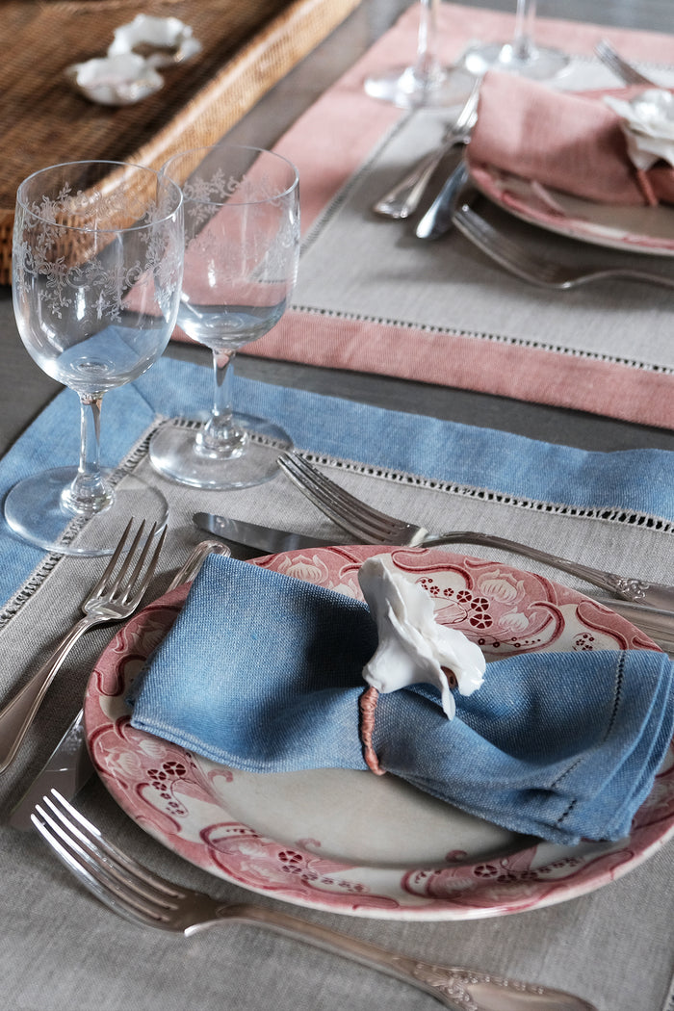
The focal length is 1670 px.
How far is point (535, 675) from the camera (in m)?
0.590
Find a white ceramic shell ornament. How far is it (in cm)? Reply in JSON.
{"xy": [414, 638], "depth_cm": 57.6}
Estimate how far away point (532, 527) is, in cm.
73.5
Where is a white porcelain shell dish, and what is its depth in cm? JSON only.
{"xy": [116, 79], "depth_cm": 107.5}
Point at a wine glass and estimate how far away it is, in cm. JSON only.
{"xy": [92, 330], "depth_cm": 67.1}
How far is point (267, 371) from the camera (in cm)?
85.6
